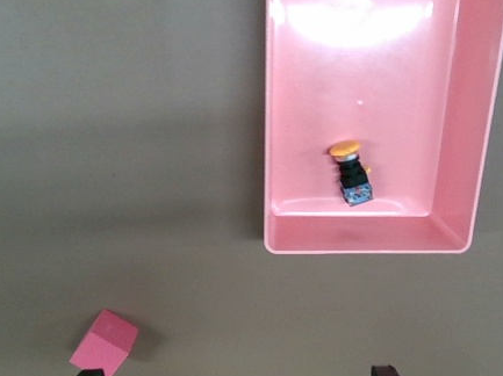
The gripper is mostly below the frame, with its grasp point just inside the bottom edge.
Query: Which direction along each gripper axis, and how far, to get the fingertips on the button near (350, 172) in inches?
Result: Move 4.6in right, 2.3in up and 16.2in forward.
